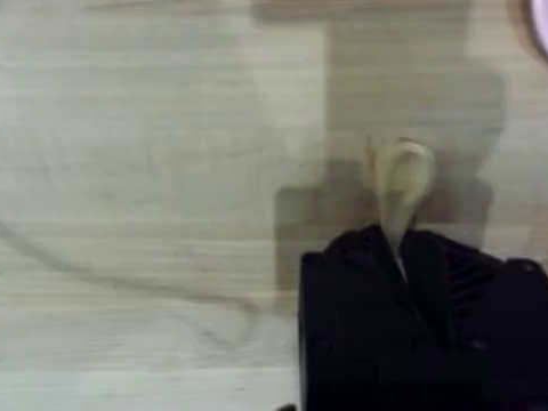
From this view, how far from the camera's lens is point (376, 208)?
200 mm

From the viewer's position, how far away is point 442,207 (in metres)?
0.200

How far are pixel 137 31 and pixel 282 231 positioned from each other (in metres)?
0.106

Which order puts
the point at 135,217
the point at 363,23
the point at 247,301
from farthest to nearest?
1. the point at 247,301
2. the point at 135,217
3. the point at 363,23

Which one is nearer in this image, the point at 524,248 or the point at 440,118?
the point at 440,118

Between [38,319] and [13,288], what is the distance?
0.069 feet

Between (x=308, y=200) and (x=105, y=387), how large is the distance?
0.162m

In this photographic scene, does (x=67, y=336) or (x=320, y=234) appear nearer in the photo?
(x=320, y=234)

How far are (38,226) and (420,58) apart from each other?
189mm

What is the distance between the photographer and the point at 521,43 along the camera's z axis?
0.170 metres

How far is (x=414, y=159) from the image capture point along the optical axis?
0.190 meters

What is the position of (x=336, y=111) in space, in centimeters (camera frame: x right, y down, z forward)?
(2.7, -4.1, 18.1)

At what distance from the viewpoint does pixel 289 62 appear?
17.2cm

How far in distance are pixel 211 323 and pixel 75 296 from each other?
70 mm

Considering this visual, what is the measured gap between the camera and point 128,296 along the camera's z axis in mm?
218

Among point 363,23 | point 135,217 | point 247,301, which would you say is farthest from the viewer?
point 247,301

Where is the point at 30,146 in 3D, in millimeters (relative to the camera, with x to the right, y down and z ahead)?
(-105, -25, 186)

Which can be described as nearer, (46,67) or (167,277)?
(46,67)

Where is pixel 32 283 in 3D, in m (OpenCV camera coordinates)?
(-0.120, 0.039, 0.214)

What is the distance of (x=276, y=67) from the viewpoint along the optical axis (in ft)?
0.569

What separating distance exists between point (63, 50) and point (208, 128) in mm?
63

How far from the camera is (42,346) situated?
9.06 inches

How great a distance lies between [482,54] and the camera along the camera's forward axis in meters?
0.171
